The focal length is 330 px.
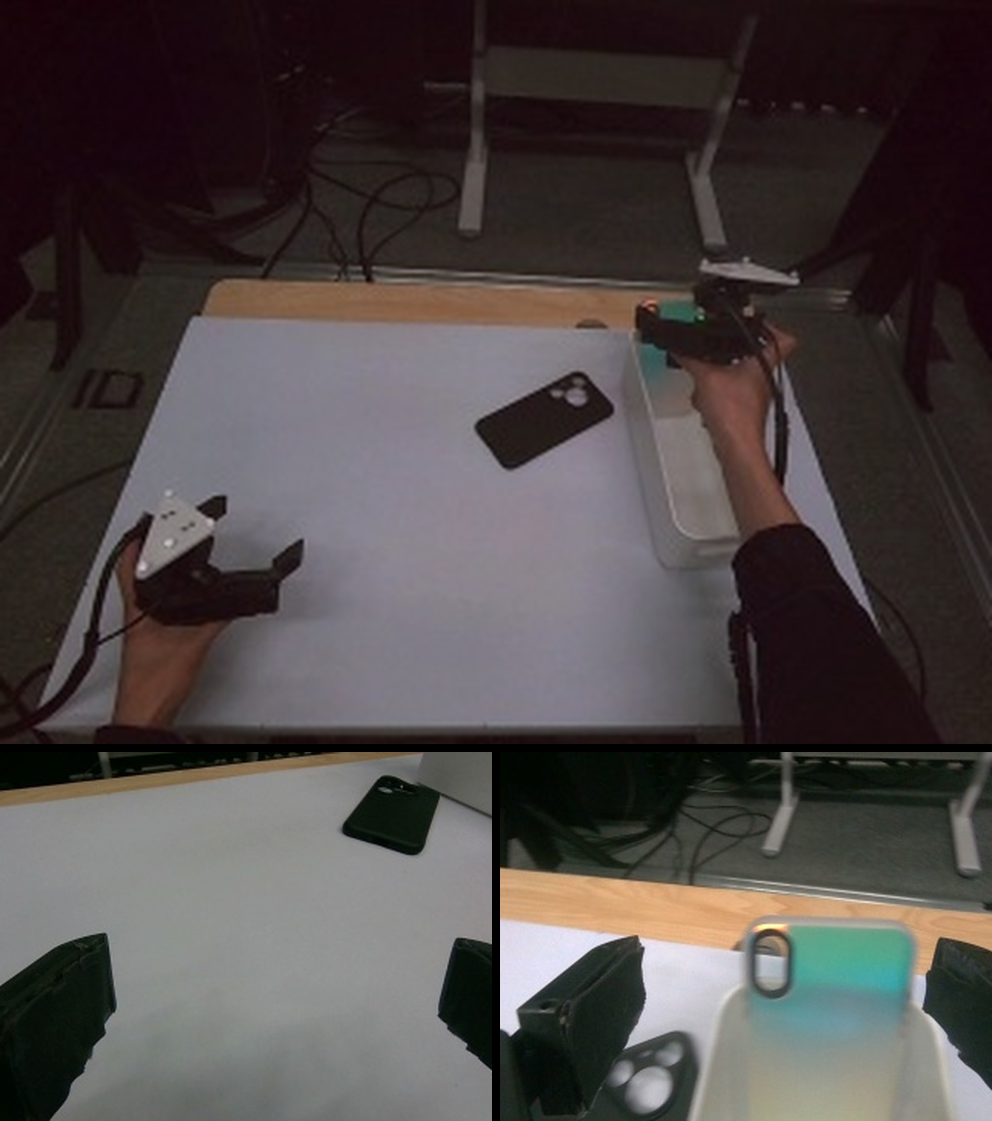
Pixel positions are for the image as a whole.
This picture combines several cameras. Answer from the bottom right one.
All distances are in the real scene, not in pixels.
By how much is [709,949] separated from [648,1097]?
0.420ft

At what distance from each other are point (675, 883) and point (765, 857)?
1.241 feet

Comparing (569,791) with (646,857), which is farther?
(646,857)

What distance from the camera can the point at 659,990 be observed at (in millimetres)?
276

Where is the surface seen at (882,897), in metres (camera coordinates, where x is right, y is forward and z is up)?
(0.483, 1.177, 0.139)

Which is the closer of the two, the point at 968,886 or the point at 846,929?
the point at 846,929

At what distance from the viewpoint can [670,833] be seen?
1537 mm

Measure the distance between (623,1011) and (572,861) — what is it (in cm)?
159.6

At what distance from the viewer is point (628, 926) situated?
0.35 metres

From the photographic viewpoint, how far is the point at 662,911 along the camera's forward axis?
1.195ft

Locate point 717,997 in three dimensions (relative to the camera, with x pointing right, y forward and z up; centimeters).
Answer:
(-2.3, 26.7, -4.9)

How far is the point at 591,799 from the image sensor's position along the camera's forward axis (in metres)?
1.37

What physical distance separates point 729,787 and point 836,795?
0.55 m

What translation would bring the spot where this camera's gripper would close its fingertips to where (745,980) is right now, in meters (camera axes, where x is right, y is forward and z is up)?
(-0.010, 0.042, -0.012)

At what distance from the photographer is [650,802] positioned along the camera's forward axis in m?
1.43

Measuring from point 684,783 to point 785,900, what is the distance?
1.60 meters

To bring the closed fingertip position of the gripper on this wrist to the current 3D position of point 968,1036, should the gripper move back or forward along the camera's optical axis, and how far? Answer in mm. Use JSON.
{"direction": "back", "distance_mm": 32}

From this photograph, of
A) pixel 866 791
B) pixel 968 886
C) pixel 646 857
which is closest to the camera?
pixel 968 886

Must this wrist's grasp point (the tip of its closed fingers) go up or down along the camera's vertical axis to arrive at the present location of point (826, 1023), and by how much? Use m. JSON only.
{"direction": "down", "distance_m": 0.033}

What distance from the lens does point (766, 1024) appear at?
0.16 metres

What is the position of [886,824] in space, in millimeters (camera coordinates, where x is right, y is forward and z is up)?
(613, 1440, 485)

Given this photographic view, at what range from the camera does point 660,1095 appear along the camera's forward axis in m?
0.22

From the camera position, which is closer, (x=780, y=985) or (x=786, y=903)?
(x=780, y=985)

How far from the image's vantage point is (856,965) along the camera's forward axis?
14.3 centimetres

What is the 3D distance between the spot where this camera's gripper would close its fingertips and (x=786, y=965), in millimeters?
37

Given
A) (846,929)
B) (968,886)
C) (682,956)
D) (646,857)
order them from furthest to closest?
(646,857), (968,886), (682,956), (846,929)
